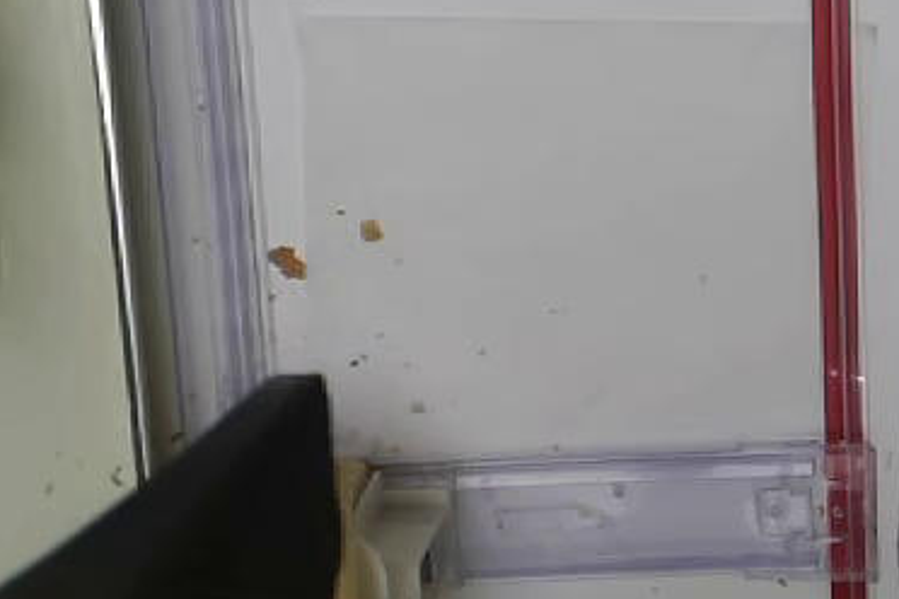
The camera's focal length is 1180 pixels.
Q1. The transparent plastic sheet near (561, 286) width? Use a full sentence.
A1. The width across the transparent plastic sheet near (561, 286) works out to 13.9 centimetres.

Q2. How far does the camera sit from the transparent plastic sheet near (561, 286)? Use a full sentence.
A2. The transparent plastic sheet near (561, 286) appears at a camera distance of 32.5 centimetres.

